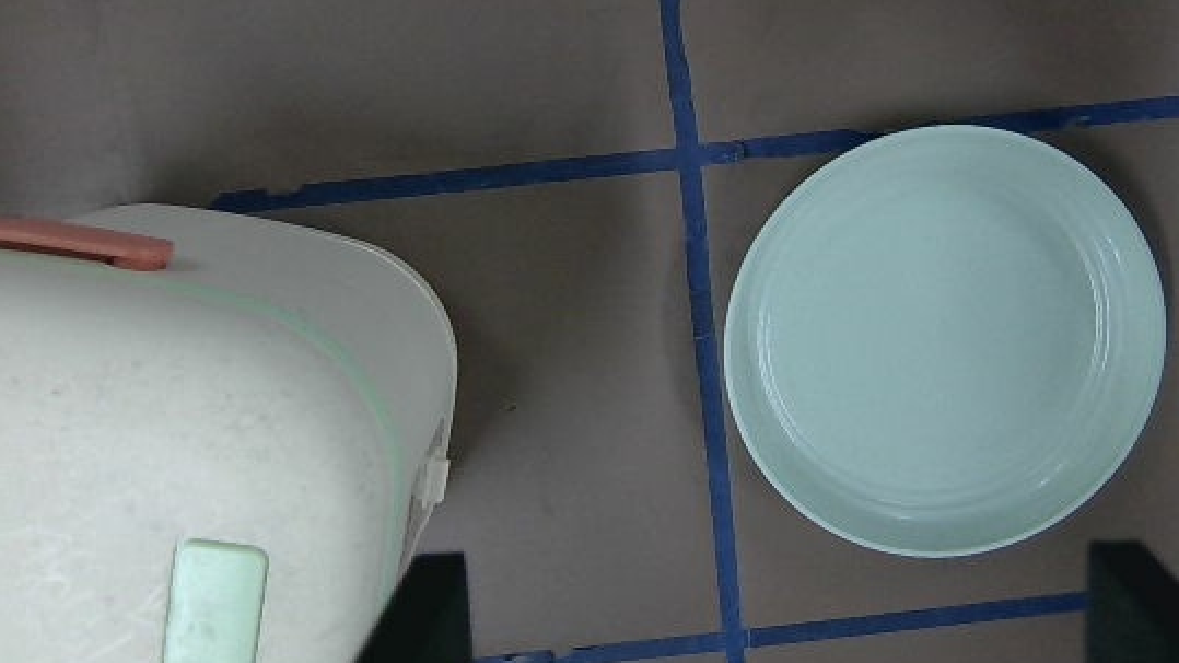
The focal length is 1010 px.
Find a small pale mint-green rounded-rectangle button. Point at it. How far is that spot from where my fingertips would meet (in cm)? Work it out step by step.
Where the fingertips would meet: at (772, 574), depth ~ 16.0 cm
Small pale mint-green rounded-rectangle button: at (217, 578), depth ~ 28.9 cm
Ahead = object depth - fingertip depth = 28.9 - 16.0 = 12.9 cm
Right of the fingertips ~ -15.1 cm
Down from the fingertips ~ 5.0 cm
Total distance = sqrt(ahead**2 + right**2 + down**2) = sqrt(12.9**2 + (-15.1)**2 + 5.0**2) = 20.5 cm
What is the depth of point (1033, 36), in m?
0.461
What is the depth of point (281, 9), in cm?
44.7
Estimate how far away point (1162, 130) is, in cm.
46.9
